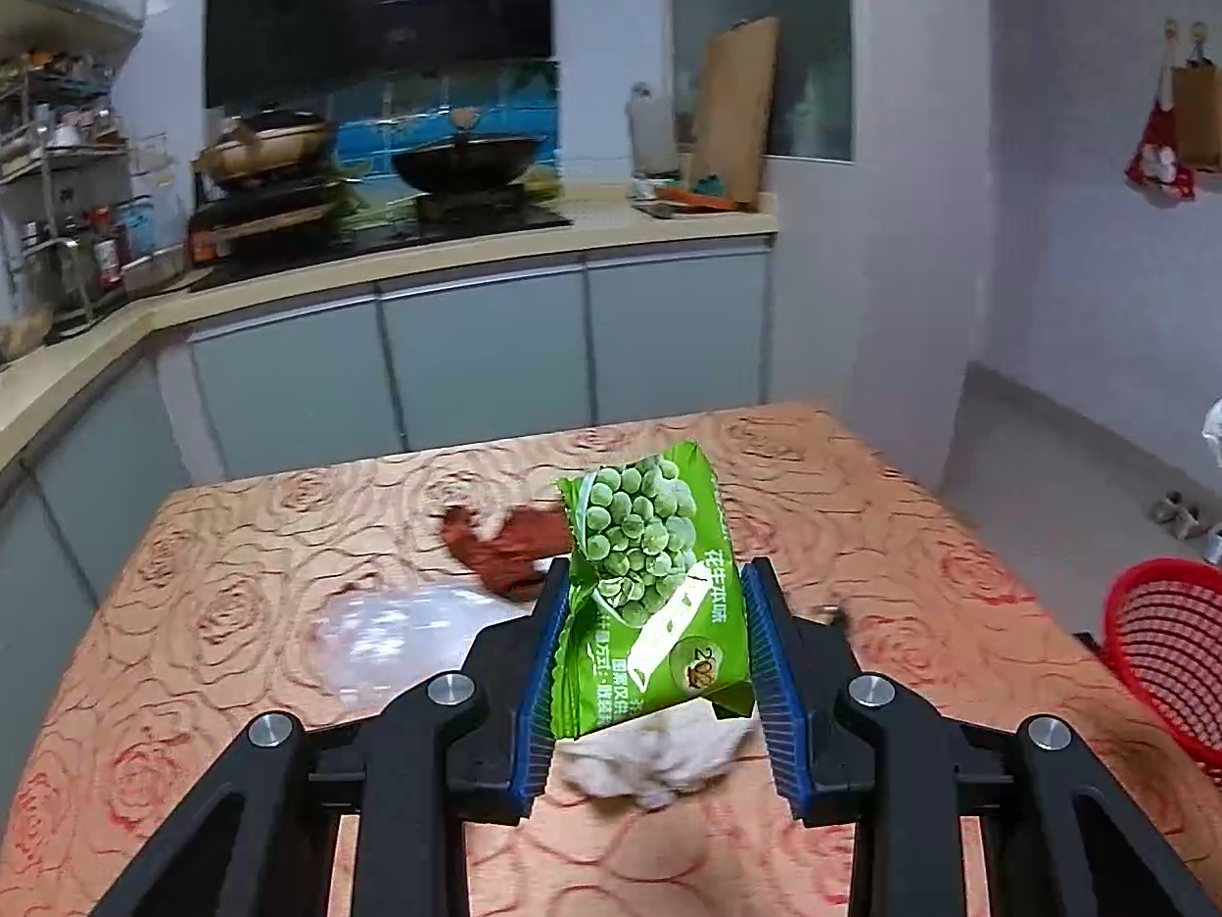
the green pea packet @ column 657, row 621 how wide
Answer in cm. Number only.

3.1

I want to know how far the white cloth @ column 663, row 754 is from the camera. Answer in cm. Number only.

22.4

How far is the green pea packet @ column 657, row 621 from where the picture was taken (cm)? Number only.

10.3

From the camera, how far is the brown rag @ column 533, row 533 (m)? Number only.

0.323

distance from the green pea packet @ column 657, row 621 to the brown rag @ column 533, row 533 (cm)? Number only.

23.1

